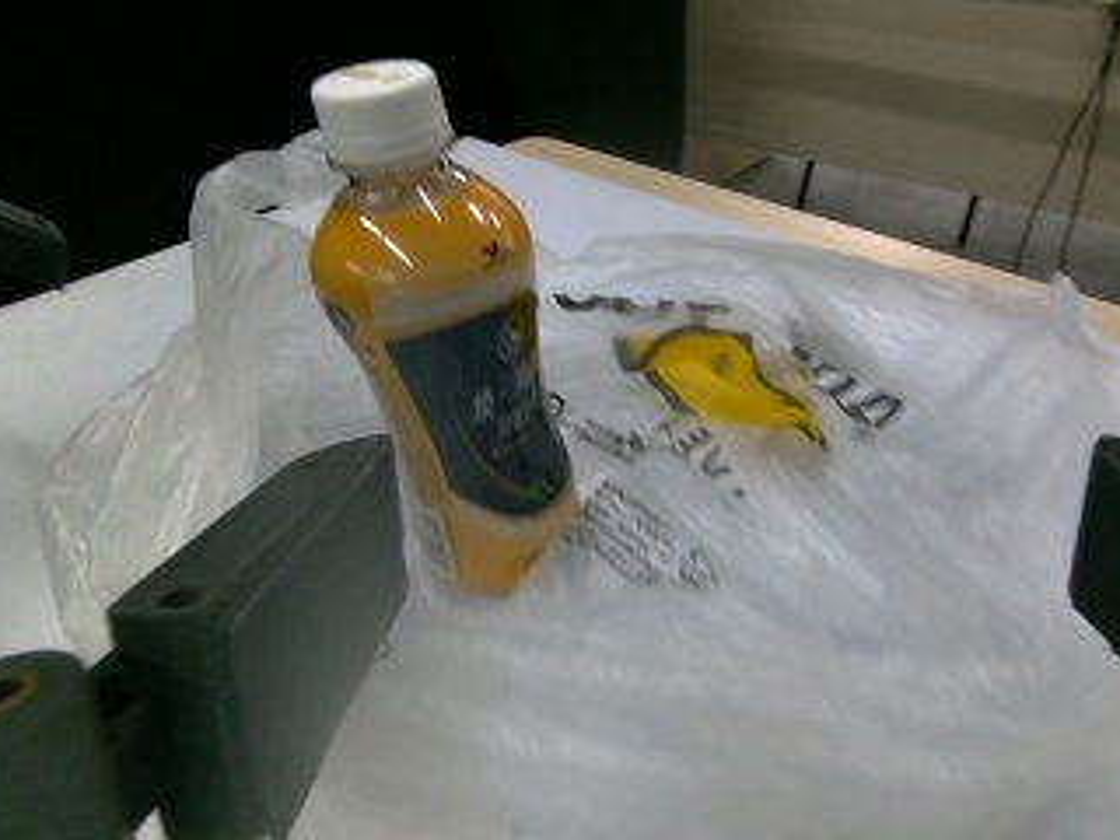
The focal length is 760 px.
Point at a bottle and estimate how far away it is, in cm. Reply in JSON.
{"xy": [425, 246], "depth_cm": 18.9}
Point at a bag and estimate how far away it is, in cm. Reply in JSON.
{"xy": [789, 656], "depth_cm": 23.7}
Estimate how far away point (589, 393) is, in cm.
33.5
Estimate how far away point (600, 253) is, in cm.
44.4
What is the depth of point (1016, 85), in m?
1.293
